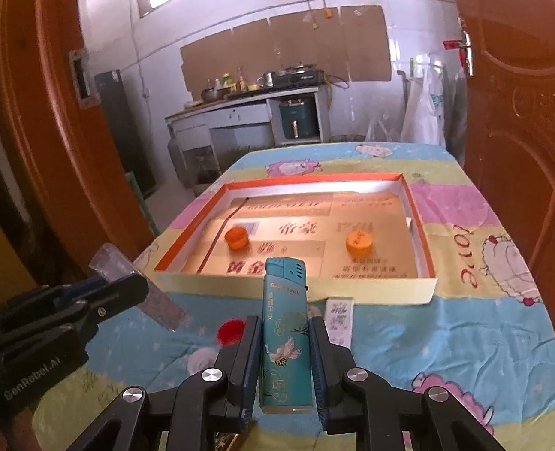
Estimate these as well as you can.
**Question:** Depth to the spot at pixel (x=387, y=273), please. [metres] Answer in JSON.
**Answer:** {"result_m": 0.248}

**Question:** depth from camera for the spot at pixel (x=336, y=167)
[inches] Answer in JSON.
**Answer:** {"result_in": 20.1}

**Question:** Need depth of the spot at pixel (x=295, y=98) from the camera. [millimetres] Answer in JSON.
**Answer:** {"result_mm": 1675}

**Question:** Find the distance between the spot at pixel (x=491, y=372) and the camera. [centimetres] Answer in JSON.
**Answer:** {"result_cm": 13.2}

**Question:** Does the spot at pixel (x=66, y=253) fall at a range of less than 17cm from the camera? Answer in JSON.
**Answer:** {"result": false}

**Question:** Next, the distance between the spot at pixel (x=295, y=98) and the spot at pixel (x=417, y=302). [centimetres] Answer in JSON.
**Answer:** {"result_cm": 174.6}

